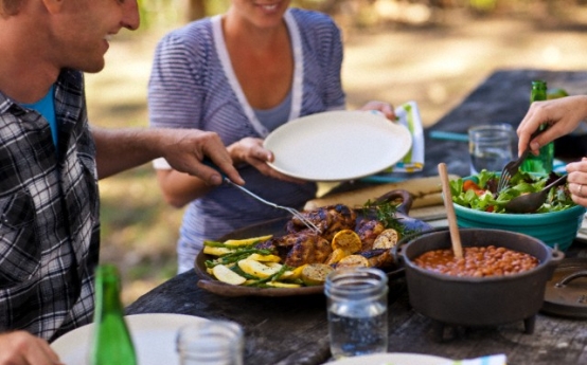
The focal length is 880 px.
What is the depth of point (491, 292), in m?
1.875
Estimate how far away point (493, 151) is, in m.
3.195
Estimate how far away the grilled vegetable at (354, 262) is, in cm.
219.5
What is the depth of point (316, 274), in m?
2.162
